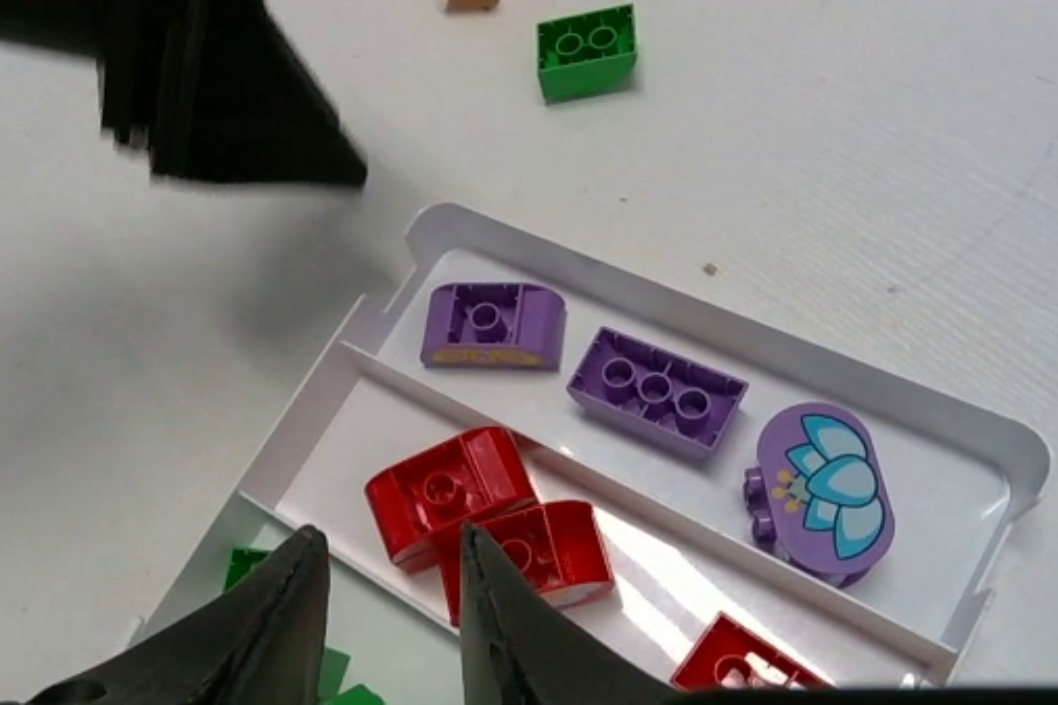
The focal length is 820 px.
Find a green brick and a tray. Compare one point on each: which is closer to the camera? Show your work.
Green brick: at (586, 51), depth ≈ 40.3 cm
Tray: at (962, 465), depth ≈ 30.2 cm
Compare the depths: 30.2 < 40.3
Closer: tray
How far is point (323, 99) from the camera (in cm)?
30.8
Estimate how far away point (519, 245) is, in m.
0.37
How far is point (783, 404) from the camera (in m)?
0.33
